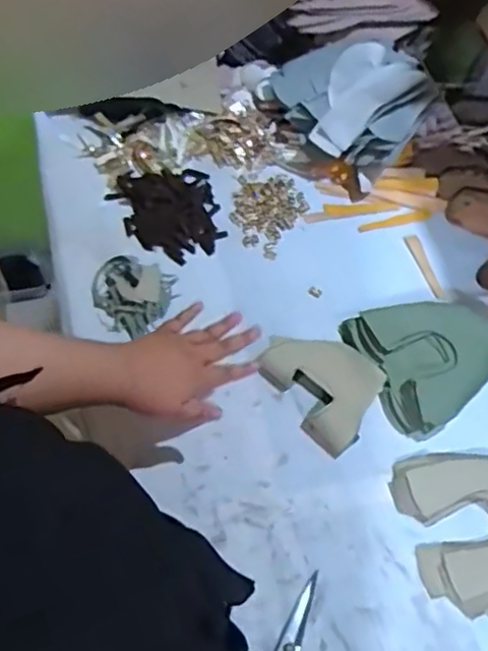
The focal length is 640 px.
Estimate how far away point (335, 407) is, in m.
0.795
